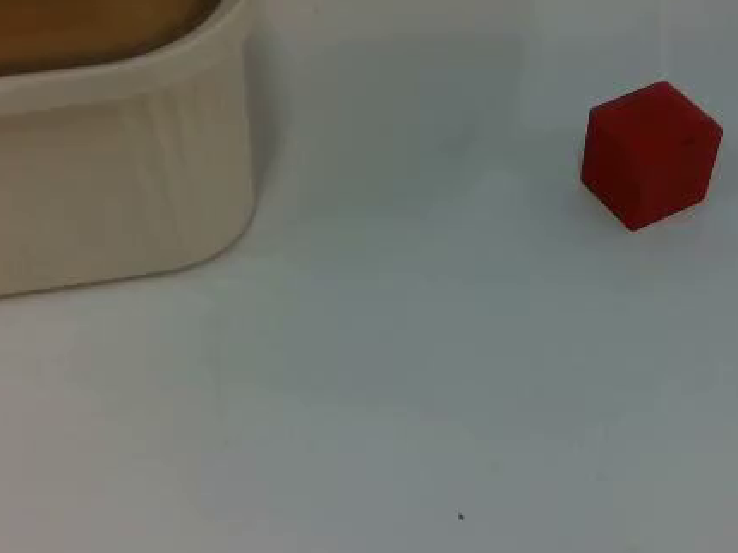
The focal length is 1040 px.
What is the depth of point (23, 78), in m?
0.425
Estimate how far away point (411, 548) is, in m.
0.439
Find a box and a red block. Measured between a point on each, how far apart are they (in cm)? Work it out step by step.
Box: pixel (72, 172), depth ≈ 47.1 cm
Red block: pixel (653, 153), depth ≈ 53.5 cm
Gap in the image plane ≈ 27.3 cm
Depth gap = 53.5 − 47.1 = 6.4 cm
Straight-line distance = √(gap in the image plane² + depth gap²) = √(27.3² + 6.4²) = 28.0 cm
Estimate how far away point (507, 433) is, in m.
0.479
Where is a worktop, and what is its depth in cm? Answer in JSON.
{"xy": [586, 449], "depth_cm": 47.4}
